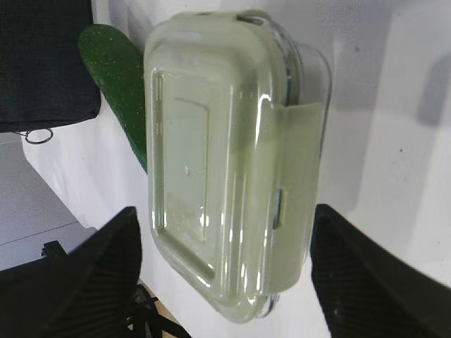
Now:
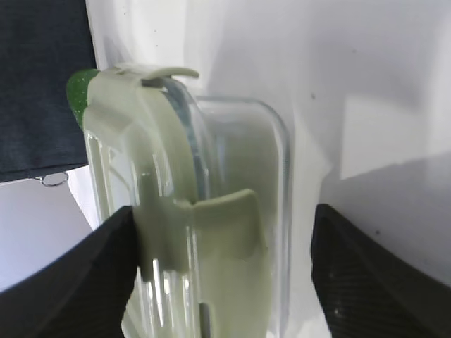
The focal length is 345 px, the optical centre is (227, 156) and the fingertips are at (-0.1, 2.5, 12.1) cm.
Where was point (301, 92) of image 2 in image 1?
[347, 45]
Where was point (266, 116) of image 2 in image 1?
[318, 60]
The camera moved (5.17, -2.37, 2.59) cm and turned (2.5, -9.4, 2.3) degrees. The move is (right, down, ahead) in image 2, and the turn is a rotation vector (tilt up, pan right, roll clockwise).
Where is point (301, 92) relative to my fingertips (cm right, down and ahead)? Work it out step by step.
In image 1: (347, 45)
Lens distortion: small
Without the rotation = (347, 45) rotated by (-2.5, 9.4, -2.3) degrees = (408, 48)
Parallax in x = 408 − 301 = 107 px
Pixels from centre = 408 − 227 = 181 px
Depth = (focal length × move right − pixels from centre × move ahead) ÷ parallax = (345 × 5.17 − 181 × 2.59) ÷ 107 = (1783.65 − 468.79) ÷ 107 = 1314.86 ÷ 107 = 12.3 cm
Right of the camera = (x − centre x) × depth ÷ focal length = (301 − 227) × 12.3 ÷ 345 = 2.6 cm
Down from the camera = (y − centre y) × depth ÷ focal length = (92 − 156) × 12.3 ÷ 345 = -2.3 cm
From the fingertips = (right, down, depth) − fingertips = (2.6, -2.3, 12.3) − (-0.1, 2.5, 12.1) = (2.7, -4.8, 0.2) cm
Between the fingers? no
